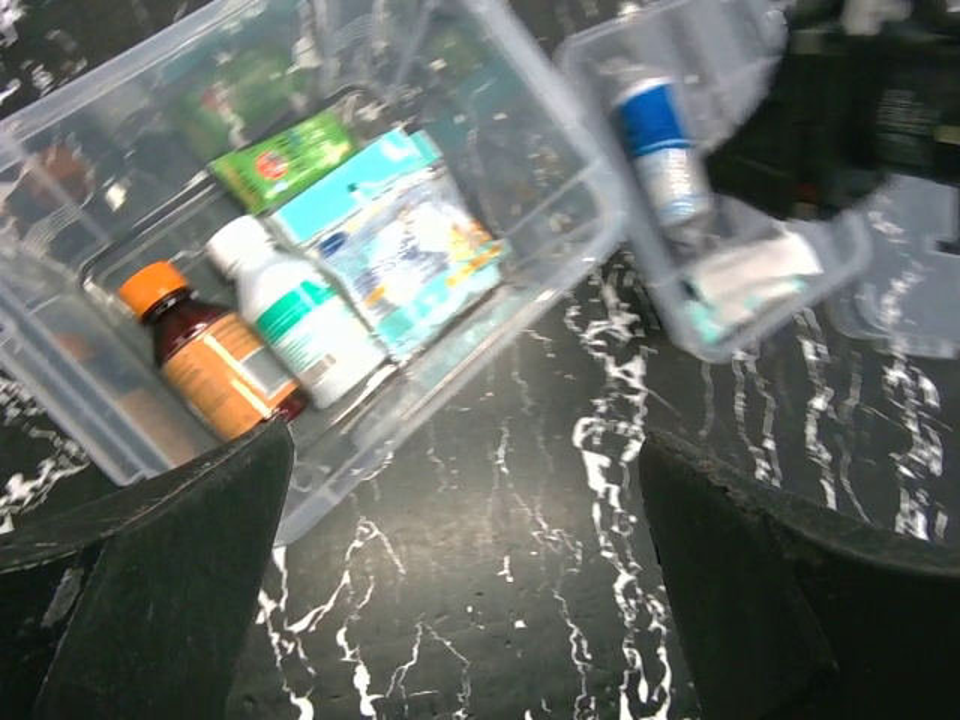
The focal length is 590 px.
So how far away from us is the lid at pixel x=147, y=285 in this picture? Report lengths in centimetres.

27.1 centimetres

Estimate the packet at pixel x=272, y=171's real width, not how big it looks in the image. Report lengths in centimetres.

3.3 centimetres

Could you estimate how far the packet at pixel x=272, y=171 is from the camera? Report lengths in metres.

0.300 metres

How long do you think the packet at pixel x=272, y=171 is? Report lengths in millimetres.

69 millimetres

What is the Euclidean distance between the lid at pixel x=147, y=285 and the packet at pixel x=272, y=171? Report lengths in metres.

0.084 metres

